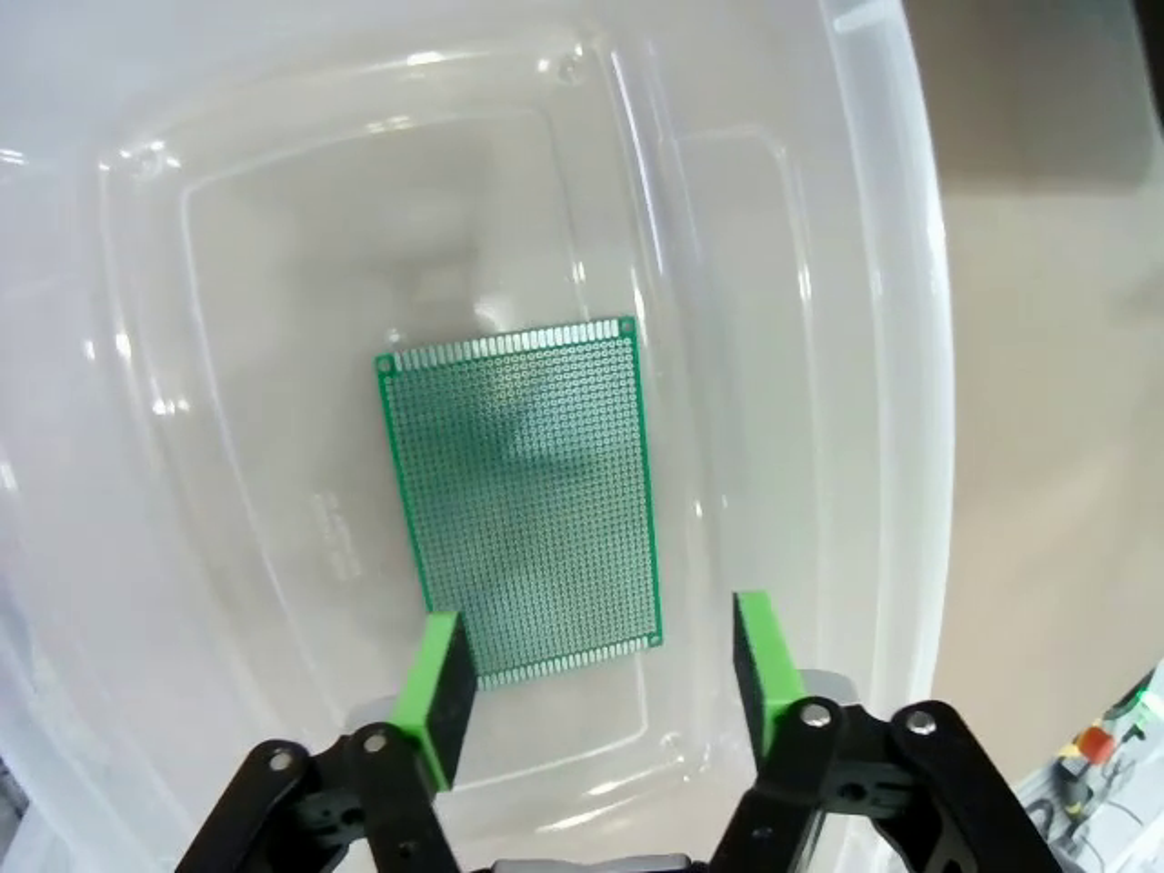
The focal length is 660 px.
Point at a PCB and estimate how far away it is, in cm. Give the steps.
Position in the image: (521, 499)
Endpoints: (408, 526), (650, 484)
Span in the image = √((650 − 408)² + (526 − 484)²) = 246 px
Physical span ≈ 8.1 cm
Distance = focal length × physical span ÷ span in the image = 660 × 8.1 ÷ 246 = 21.7 cm
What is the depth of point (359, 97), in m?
0.169
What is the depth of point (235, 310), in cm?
17.6
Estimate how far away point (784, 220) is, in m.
0.214
